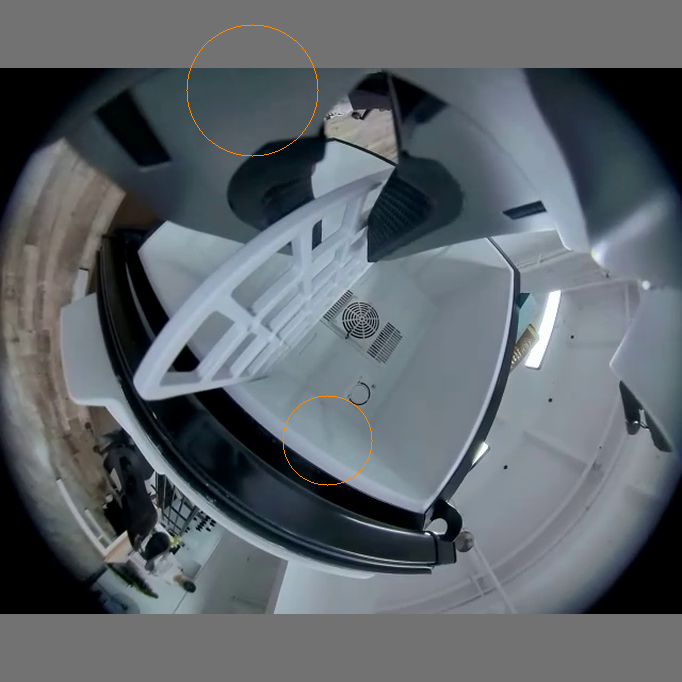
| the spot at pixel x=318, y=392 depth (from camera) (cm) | 29 |
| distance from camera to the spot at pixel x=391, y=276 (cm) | 37 |
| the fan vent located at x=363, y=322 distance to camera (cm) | 33 |
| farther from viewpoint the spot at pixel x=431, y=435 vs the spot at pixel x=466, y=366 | spot at pixel x=466, y=366 |
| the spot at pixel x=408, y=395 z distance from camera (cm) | 25 |
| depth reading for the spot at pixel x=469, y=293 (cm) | 27 |
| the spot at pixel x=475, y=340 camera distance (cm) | 19 |
